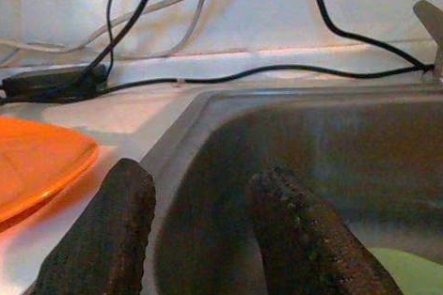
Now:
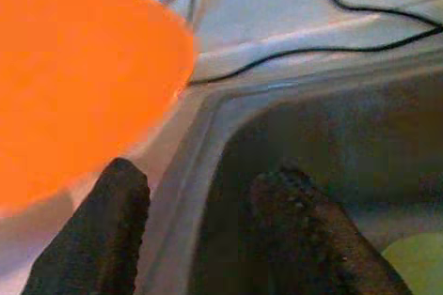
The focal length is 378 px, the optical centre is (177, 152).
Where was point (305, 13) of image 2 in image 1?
[301, 33]
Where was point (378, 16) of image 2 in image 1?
[367, 47]
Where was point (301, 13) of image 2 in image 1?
[298, 32]
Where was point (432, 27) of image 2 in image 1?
[412, 65]
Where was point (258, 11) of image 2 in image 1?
[259, 24]
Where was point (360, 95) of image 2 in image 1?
[341, 113]
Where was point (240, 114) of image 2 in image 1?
[229, 112]
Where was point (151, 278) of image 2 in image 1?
hidden
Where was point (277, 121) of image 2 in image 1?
[262, 124]
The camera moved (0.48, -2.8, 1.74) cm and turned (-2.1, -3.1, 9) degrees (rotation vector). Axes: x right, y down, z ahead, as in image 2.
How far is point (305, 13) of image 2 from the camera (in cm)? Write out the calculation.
Same point in image 1: (301, 33)
Lens distortion: small
Corrected for the turn = (301, 33) rotated by (2.1, 3.1, -9) degrees = (304, -5)
Parallax in y = -5 − 13 = -18 px
Pixels from centre = -5 − 152 = -157 px
Depth = (focal length × move down − pixels from centre × move ahead) / parallax = (378 × (-2.8) − (-157) × 1.74) / (-18) = (-1058.4 − (-273.18)) / (-18) = -785.22 / (-18) = 43.6 cm
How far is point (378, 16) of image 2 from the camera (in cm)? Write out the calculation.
Same point in image 1: (367, 47)
Lens distortion: small
Corrected for the turn = (367, 47) rotated by (2.1, 3.1, -9) degrees = (375, -3)
Parallax in y = -3 − 16 = -19 px
Pixels from centre = -3 − 152 = -155 px
Depth = (focal length × move down − pixels from centre × move ahead) / parallax = (378 × (-2.8) − (-155) × 1.74) / (-19) = (-1058.4 − (-269.7)) / (-19) = -788.7 / (-19) = 41.5 cm
